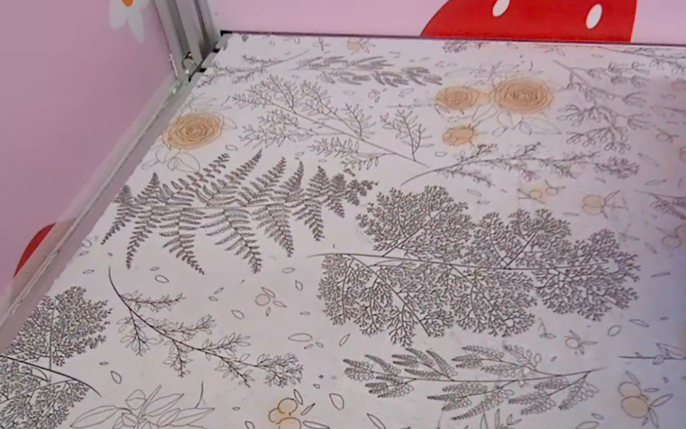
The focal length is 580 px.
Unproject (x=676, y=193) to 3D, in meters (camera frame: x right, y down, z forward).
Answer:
(0.178, -0.008, 0.312)

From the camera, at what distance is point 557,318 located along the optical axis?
0.260 metres

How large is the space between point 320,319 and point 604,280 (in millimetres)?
137

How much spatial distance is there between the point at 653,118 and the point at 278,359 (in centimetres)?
26.6

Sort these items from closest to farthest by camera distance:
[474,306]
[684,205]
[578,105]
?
[474,306], [684,205], [578,105]

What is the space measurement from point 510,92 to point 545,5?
108 millimetres

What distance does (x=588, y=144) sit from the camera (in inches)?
13.87

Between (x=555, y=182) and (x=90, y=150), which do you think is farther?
(x=90, y=150)

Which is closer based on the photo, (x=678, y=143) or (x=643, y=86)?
(x=678, y=143)

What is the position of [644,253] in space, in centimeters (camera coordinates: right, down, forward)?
(14.9, 2.0, 28.3)

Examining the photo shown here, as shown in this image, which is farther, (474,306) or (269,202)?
(269,202)

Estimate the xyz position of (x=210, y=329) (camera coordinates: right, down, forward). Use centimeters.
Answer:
(-6.5, 5.4, 28.0)

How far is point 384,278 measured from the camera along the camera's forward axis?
29.2 cm

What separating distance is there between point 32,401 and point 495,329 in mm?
216

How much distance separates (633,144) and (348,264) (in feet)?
0.600

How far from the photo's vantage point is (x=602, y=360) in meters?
0.241

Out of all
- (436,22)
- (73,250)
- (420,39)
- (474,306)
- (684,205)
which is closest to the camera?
(474,306)

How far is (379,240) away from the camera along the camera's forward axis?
1.026ft

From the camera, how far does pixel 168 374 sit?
0.263m

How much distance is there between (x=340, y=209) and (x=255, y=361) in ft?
0.342

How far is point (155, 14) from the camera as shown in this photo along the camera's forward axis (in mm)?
518

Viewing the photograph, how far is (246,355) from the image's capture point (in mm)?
266

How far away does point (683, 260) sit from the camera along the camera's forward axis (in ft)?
0.909
